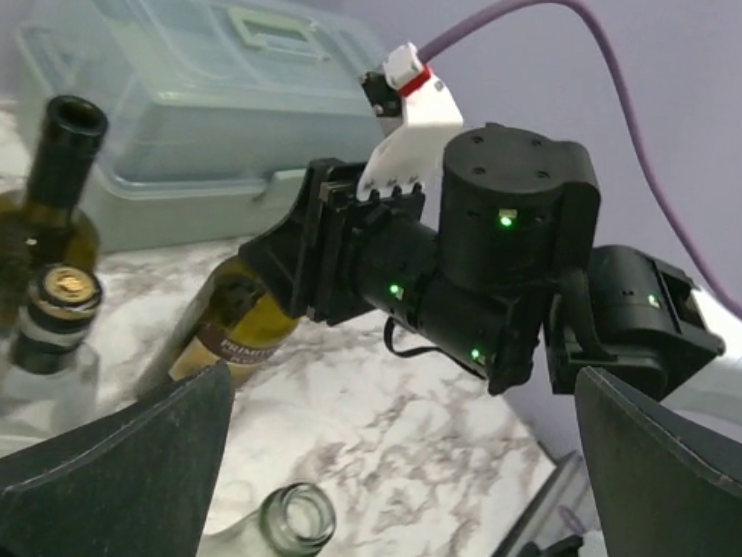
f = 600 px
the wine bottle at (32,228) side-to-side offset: Left 0.218 m
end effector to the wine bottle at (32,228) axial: 0.166 m
